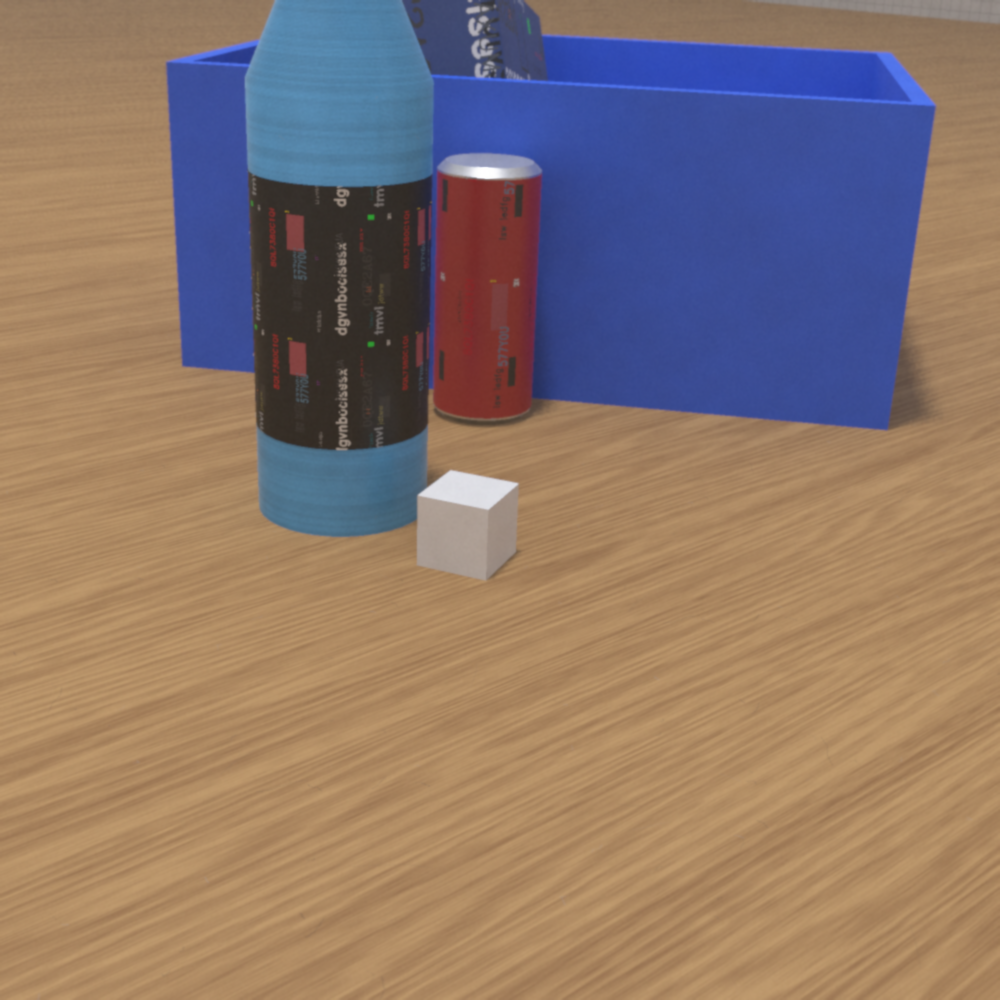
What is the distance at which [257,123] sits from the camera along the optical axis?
55.9cm

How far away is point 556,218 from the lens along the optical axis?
75.4 cm

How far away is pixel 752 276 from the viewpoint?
747 millimetres

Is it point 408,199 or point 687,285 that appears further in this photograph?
point 687,285

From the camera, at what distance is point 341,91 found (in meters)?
0.540

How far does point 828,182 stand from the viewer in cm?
72.2

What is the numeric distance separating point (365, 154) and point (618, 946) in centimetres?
31.9

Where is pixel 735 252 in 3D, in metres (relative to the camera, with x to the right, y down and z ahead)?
(0.123, -0.130, 0.744)

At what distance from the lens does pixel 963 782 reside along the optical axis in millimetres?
454

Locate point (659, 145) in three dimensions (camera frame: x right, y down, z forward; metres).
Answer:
(0.082, -0.182, 0.730)

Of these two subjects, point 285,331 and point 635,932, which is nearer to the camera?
point 635,932

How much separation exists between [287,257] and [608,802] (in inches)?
10.26

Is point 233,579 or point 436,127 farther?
point 436,127

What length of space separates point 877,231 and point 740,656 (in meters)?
0.299

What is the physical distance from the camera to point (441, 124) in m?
0.746

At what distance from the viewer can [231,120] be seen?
76.5 cm

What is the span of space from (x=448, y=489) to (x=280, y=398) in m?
0.082
